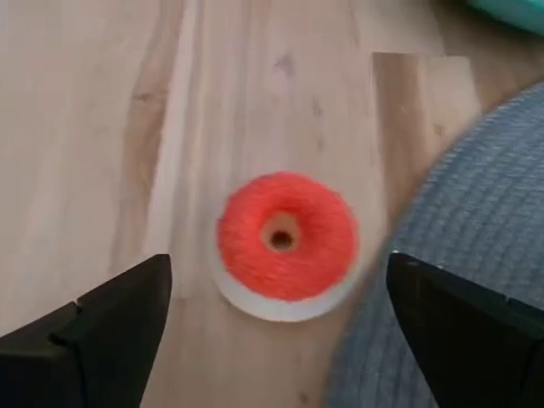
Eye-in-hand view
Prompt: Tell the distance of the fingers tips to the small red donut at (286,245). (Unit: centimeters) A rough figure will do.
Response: The gap is 1 cm.

